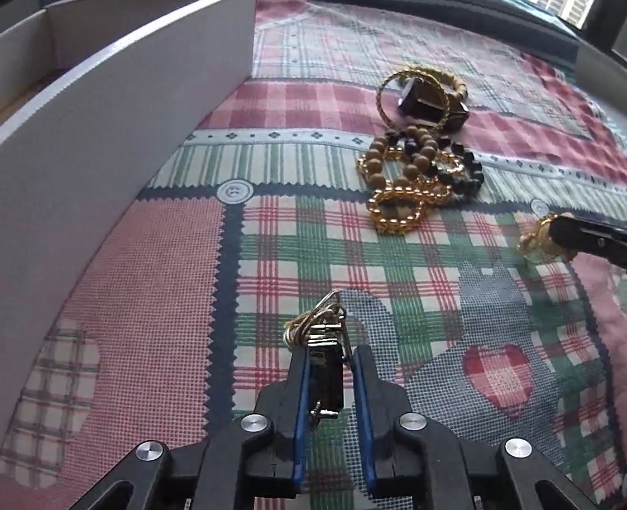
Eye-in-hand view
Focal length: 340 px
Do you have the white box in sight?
yep

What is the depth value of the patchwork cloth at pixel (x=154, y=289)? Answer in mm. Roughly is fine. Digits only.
168

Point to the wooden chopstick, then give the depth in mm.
not in this picture

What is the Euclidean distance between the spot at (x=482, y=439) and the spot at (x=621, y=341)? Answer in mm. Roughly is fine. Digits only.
162

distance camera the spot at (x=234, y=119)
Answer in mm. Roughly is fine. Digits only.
262

